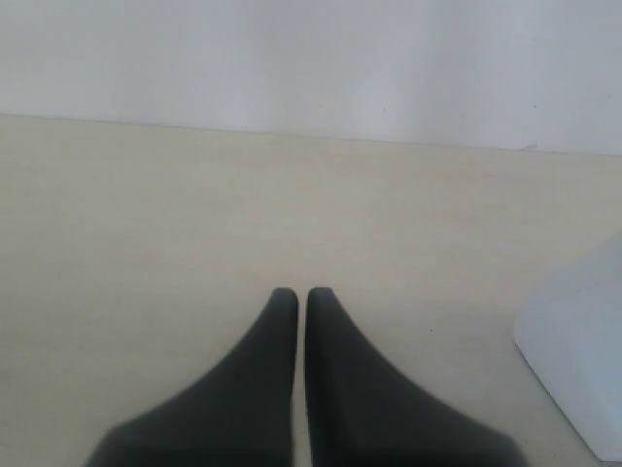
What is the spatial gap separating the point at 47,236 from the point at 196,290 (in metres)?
0.16

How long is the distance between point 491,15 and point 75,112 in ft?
1.83

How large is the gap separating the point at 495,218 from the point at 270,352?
20.03 inches

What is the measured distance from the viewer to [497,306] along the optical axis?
1.351 ft

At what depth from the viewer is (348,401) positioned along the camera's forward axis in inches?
2.63

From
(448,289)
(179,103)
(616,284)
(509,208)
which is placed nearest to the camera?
(616,284)

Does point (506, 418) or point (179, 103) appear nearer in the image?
point (506, 418)

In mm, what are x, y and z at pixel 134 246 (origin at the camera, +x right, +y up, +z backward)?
(-161, -32, -442)

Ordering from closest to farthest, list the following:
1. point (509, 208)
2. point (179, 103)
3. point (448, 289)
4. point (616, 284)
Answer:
1. point (616, 284)
2. point (448, 289)
3. point (509, 208)
4. point (179, 103)

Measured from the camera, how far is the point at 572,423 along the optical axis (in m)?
0.31

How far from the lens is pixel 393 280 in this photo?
0.43 meters

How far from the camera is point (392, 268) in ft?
1.47

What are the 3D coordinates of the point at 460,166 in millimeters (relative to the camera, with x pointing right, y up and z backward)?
(205, 61, -653)

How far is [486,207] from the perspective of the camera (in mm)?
561

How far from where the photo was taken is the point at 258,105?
25.93 inches

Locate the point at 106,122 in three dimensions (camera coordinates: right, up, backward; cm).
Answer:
(-28.3, 12.5, -67.3)

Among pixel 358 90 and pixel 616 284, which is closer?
pixel 616 284

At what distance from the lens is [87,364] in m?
0.33

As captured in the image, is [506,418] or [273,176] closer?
[506,418]

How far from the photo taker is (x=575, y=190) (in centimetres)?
62.0

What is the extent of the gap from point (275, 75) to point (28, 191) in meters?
0.32

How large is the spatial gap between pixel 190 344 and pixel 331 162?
34.0 centimetres

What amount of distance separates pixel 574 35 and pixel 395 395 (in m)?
0.69
